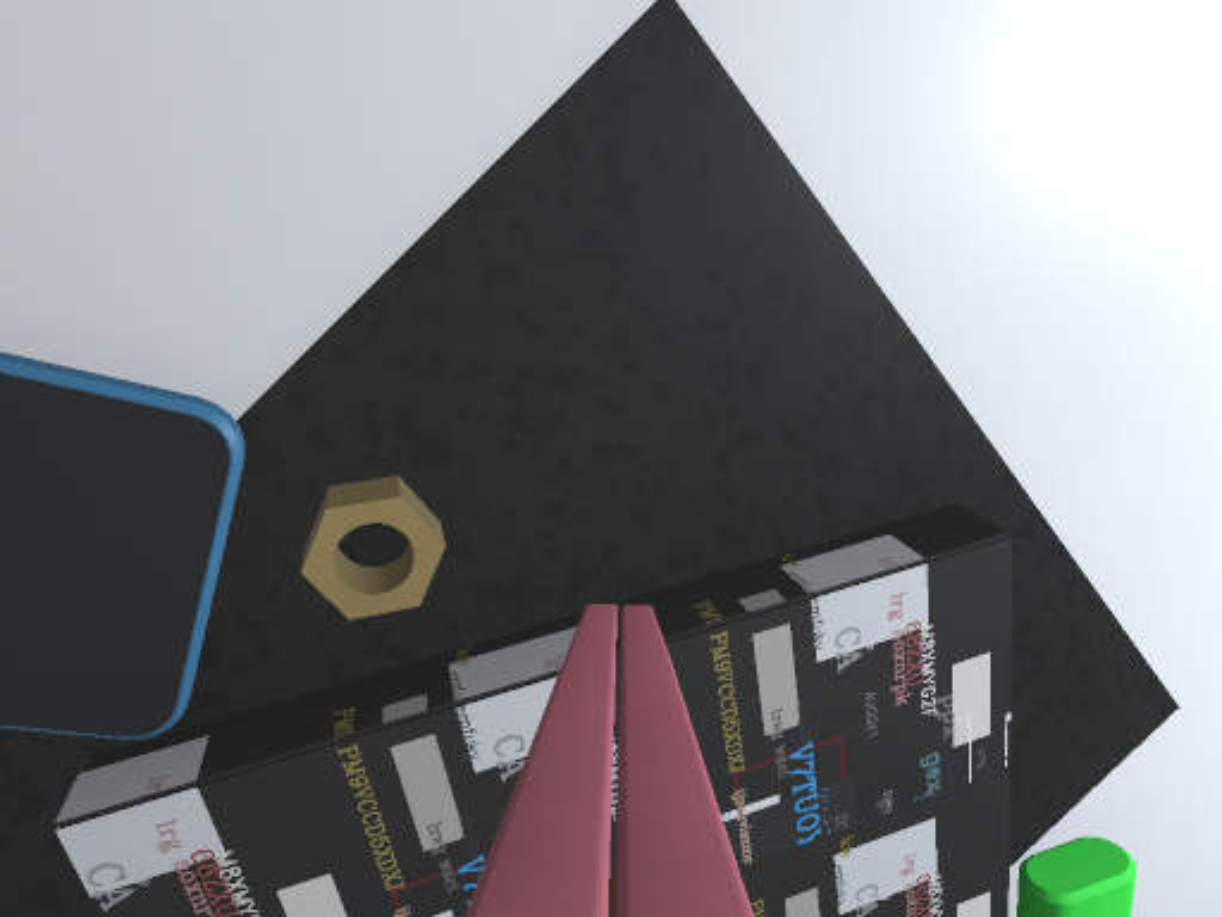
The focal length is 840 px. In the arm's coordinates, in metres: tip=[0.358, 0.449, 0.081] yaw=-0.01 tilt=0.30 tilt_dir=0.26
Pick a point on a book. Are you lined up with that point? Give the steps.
Book: pixel (781, 693)
Where the gripper would land: (550, 512)
Error right in the image ≈ 0.052 m
Error up in the image ≈ -0.043 m
Image right, in the arm's axes = (cos(yaw), sin(yaw)) = (cos(-0.01), sin(-0.01)) = (1.000, -0.010)
Image up, in the arm's axes = (-sin(yaw), cos(yaw)) = (0.010, 1.000)
Move = error right × image right + error up × image up = 0.052 × (1.000, -0.010) + (-0.043) × (0.010, 1.000) = (0.052, -0.044) m
Goal = tip + move = (0.358, 0.449) + (0.052, -0.044) = (0.410, 0.405) m
Distance to move = √(0.052² + (-0.044)²) = 0.068 m
Lined up (within 0.02 m)? 0.068 ≥ 0.02, so no
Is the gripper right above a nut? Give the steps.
Nut: pixel (373, 581)
Where the gripper would land: (550, 512)
Error right in the image ≈ -0.041 m
Error up in the image ≈ -0.009 m
Image right, in the arm's axes = (cos(yaw), sin(yaw)) = (cos(-0.01), sin(-0.01)) = (1.000, -0.010)
Image up, in the arm's axes = (-sin(yaw), cos(yaw)) = (0.010, 1.000)
Move = error right × image right + error up × image up = -0.041 × (1.000, -0.010) + (-0.009) × (0.010, 1.000) = (-0.041, -0.009) m
Goal = tip + move = (0.358, 0.449) + (-0.041, -0.009) = (0.317, 0.440) m
Distance to move = √((-0.041)² + (-0.009)²) = 0.042 m
Lined up (within 0.02 m)? 0.042 ≥ 0.02, so no
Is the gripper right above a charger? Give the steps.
Charger: pixel (1077, 879)
Where the gripper would land: (550, 512)
Error right in the image ≈ 0.173 m
Error up in the image ≈ -0.140 m
Image right, in the arm's axes = (cos(yaw), sin(yaw)) = (cos(-0.01), sin(-0.01)) = (1.000, -0.010)
Image up, in the arm's axes = (-sin(yaw), cos(yaw)) = (0.010, 1.000)
Move = error right × image right + error up × image up = 0.173 × (1.000, -0.010) + (-0.140) × (0.010, 1.000) = (0.172, -0.142) m
Goal = tip + move = (0.358, 0.449) + (0.172, -0.142) = (0.530, 0.307) m
Distance to move = √(0.172² + (-0.142)²) = 0.223 m
Lined up (within 0.02 m)? 0.223 ≥ 0.02, so no
